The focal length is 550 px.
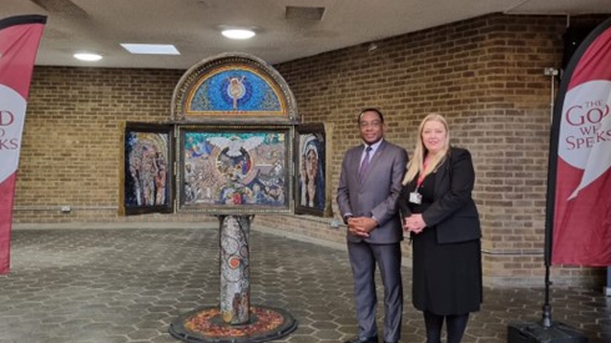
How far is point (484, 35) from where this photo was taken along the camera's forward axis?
626cm

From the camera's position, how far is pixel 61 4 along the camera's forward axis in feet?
19.7

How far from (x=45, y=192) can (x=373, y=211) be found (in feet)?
28.2

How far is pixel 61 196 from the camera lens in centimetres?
1057

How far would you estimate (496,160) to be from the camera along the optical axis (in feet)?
20.5

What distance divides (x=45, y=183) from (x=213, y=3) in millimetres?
6425

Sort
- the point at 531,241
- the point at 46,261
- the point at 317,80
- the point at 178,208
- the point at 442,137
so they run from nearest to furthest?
the point at 442,137 < the point at 178,208 < the point at 531,241 < the point at 46,261 < the point at 317,80

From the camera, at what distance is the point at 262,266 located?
7254 mm

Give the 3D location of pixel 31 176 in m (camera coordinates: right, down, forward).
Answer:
(-5.20, 0.09, 10.45)

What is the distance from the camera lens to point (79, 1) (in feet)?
19.2

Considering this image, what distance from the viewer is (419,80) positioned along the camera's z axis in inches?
282

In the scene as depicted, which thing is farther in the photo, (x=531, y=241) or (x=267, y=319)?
(x=531, y=241)

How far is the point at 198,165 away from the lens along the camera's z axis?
14.8 ft

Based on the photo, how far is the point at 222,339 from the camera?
429 cm

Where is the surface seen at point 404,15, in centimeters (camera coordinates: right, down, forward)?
(114, -180, 631)

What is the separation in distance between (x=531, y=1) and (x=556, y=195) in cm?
260

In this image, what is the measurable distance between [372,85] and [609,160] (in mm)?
4411

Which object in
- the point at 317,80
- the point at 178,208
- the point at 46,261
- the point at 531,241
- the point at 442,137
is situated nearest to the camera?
the point at 442,137

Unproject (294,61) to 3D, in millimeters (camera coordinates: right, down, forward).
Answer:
(-184, -1916, 9567)

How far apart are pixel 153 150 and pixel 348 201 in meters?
1.62

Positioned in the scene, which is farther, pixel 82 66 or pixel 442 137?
pixel 82 66

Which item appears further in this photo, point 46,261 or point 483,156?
point 46,261

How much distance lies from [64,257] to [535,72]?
663 cm
